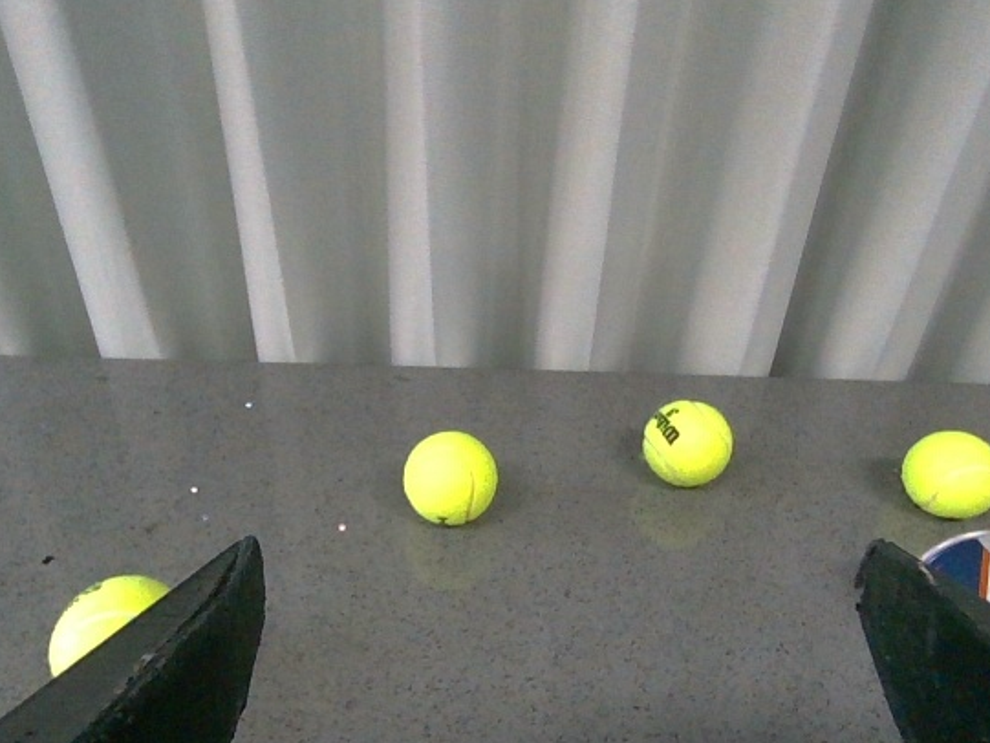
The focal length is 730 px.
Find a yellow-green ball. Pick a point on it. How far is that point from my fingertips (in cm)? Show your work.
Where the fingertips would meet: pixel (553, 570), depth ≈ 10.2 cm
Yellow-green ball: pixel (952, 471), depth ≈ 53.8 cm
Forward = object depth − fingertip depth = 53.8 − 10.2 = 43.6 cm
Right of the fingertips ≈ 33.5 cm
Down from the fingertips ≈ 1.9 cm
Straight-line distance = √(forward² + right² + down²) = √(43.6² + 33.5² + 1.9²) = 55.0 cm
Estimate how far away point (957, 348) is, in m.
0.767
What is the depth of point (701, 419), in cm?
56.1
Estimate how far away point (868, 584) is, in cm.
9.9
